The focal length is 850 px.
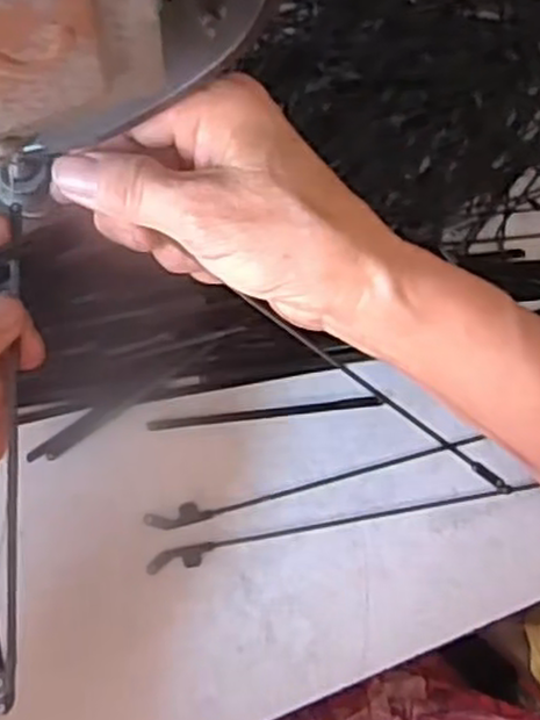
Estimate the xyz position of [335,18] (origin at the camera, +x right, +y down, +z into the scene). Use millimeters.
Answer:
(28, -146, 374)

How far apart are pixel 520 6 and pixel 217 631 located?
0.30 metres

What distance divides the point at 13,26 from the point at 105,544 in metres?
0.23

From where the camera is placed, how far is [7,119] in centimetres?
19.7

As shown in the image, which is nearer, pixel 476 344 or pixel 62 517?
pixel 476 344

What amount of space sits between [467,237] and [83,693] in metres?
0.25

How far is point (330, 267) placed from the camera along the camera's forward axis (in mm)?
266

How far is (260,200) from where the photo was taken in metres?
0.26

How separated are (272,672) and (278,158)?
20.2 cm

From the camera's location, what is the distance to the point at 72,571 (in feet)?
1.12

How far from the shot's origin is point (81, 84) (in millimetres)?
195

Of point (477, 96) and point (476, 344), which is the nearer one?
point (476, 344)

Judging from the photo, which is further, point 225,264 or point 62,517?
point 62,517

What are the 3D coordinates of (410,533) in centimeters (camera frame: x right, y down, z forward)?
(5.8, 7.2, 34.8)

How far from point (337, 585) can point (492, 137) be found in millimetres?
204

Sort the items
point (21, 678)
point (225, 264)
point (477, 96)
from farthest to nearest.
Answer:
point (477, 96) > point (21, 678) > point (225, 264)

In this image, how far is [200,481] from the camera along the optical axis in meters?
0.35

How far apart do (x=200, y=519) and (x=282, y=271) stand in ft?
0.42

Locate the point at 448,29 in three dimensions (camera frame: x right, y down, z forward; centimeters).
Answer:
(7.7, -14.2, 37.7)

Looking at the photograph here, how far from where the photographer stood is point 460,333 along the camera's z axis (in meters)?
0.28

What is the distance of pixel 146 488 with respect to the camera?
0.35m

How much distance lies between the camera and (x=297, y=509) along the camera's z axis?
0.35m

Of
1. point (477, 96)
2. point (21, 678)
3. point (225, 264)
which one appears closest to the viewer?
point (225, 264)
